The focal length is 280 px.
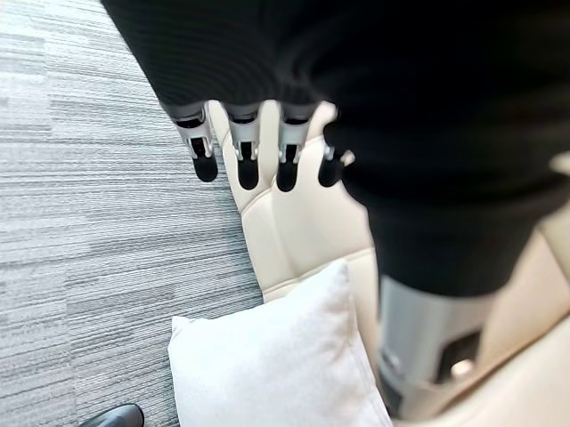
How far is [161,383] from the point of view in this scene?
533 mm

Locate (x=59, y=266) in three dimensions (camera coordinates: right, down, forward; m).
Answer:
(-0.439, 0.070, 0.531)

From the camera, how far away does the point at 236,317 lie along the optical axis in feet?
1.532

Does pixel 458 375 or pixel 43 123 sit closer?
pixel 458 375

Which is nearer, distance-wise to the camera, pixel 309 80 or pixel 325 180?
pixel 309 80

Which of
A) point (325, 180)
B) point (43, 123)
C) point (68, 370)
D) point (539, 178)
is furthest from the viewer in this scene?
point (43, 123)

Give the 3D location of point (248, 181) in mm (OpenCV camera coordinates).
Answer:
(-30, -33, 195)

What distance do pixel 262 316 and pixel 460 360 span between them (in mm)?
365

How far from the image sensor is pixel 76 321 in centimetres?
51.0

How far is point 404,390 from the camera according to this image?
0.082 metres

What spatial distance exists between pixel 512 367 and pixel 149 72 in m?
0.549

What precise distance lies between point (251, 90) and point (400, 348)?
0.080 m

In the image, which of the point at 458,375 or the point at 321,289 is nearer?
the point at 458,375

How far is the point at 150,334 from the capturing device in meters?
0.556

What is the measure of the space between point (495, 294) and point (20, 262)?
696mm

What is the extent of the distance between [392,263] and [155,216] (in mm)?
682

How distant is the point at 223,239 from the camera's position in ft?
2.328

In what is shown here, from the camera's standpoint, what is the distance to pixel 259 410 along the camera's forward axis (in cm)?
36.6

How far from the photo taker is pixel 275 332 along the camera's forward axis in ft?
1.247

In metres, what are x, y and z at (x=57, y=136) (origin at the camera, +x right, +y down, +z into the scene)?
(-0.522, -0.209, 0.625)

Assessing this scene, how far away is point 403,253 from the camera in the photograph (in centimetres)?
6.2

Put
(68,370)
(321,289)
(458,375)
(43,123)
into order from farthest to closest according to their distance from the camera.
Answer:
1. (43,123)
2. (68,370)
3. (321,289)
4. (458,375)

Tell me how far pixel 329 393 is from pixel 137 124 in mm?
755
